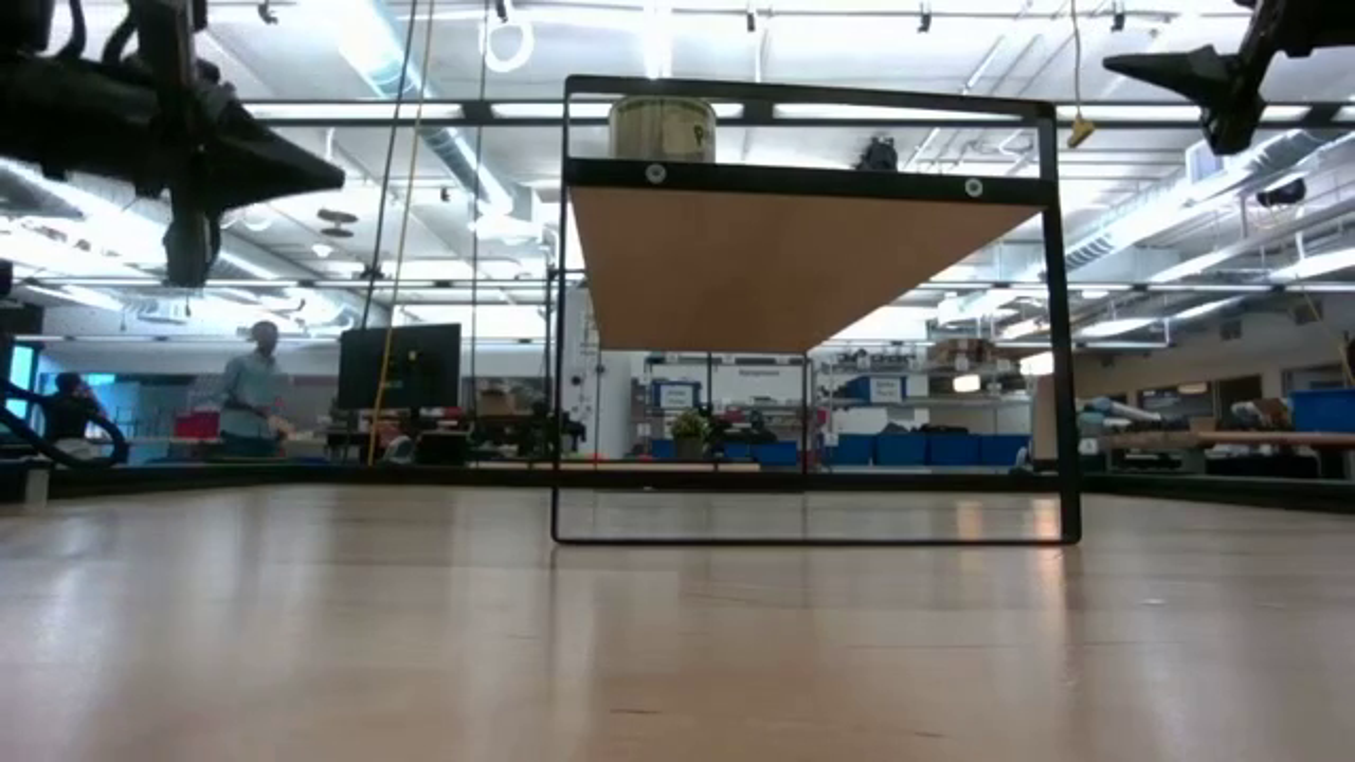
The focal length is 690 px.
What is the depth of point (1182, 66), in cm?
46.0
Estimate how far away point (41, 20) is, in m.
0.386
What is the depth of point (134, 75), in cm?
40.3
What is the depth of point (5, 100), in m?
0.361
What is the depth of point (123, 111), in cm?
38.2
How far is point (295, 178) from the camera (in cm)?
43.5
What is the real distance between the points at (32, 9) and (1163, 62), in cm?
68.8
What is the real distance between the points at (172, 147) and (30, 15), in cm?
9.3
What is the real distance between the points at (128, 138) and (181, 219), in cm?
7.1
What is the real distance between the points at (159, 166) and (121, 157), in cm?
3.7
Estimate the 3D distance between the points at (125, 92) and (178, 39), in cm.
6.4
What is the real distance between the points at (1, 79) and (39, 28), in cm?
5.2
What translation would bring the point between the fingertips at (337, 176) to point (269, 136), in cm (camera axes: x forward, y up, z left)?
-2.2, 1.9, 3.2
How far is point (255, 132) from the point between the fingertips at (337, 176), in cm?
5.0
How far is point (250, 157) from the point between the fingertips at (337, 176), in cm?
5.2
